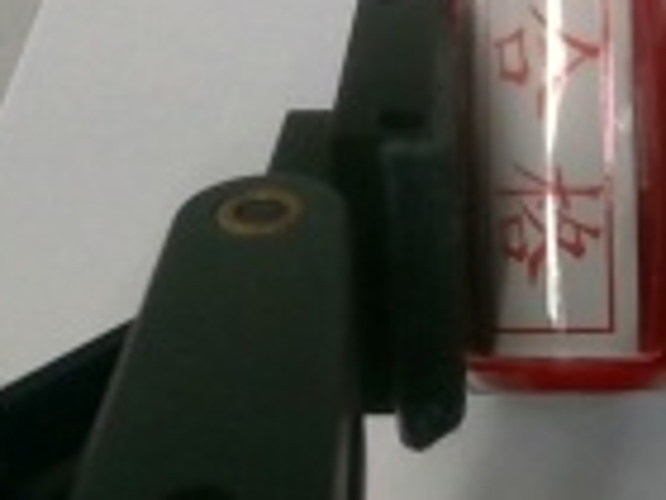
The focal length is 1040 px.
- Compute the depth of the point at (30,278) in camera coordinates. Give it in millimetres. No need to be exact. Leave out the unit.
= 141
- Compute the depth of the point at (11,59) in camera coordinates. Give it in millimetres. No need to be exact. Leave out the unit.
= 145
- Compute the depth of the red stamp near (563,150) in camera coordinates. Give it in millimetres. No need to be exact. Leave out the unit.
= 97
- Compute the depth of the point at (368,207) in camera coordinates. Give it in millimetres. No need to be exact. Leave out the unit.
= 85
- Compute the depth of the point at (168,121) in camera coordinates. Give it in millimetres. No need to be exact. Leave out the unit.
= 138
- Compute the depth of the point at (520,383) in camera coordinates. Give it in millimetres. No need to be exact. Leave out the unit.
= 100
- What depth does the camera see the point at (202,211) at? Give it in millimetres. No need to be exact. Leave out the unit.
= 81
